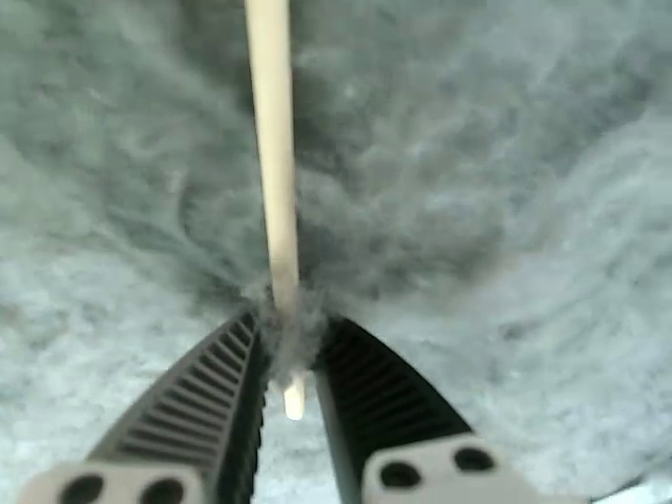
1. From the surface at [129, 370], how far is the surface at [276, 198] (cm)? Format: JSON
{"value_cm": 7.0}
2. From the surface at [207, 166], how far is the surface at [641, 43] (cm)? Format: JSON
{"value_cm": 7.1}
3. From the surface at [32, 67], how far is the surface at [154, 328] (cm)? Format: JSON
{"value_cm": 6.2}
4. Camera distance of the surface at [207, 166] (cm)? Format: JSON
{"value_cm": 8.0}
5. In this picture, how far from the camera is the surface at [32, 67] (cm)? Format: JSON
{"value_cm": 6.5}
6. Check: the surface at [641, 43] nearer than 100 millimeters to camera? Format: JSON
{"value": true}
